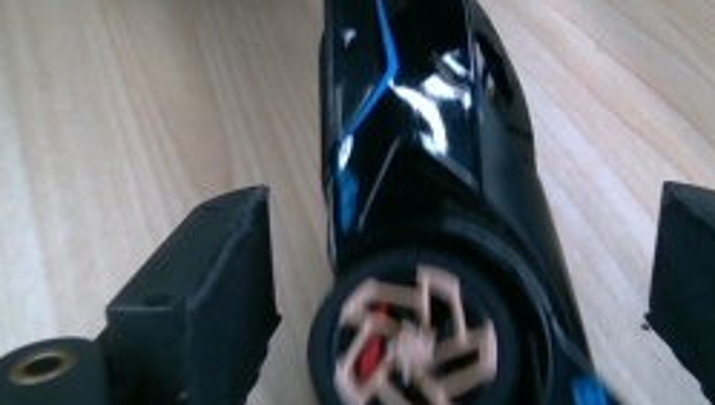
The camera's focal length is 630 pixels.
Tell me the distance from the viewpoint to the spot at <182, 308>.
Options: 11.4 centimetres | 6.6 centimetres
6.6 centimetres

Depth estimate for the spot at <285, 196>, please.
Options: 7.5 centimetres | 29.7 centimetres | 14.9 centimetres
14.9 centimetres

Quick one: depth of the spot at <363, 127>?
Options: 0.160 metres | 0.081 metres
0.081 metres

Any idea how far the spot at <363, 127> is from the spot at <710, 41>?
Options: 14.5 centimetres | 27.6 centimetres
14.5 centimetres

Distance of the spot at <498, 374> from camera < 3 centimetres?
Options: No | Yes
No

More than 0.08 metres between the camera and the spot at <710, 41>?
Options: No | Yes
Yes

